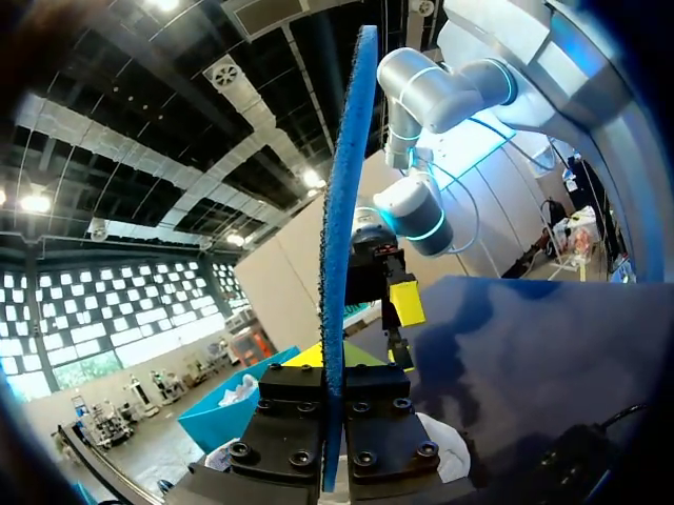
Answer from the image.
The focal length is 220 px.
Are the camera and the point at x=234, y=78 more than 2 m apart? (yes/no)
yes

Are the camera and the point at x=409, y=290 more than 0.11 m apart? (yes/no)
yes

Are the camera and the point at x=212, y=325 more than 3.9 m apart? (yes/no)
yes

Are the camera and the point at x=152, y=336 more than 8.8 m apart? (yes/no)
no

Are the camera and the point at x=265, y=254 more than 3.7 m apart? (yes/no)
no

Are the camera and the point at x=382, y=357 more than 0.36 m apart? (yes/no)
yes

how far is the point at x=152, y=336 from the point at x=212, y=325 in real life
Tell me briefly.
About 2.58 m, straight-line.

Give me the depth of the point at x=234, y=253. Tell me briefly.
About 8.94 m.

